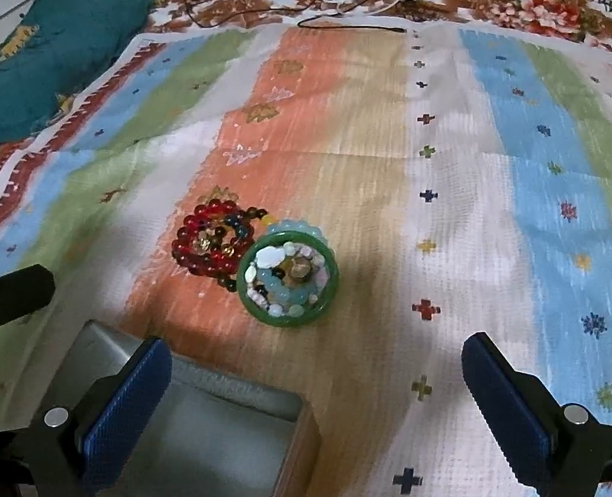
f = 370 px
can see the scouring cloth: no
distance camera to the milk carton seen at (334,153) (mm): not in this picture
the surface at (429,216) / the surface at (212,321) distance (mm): 189
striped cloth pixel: (531,239)
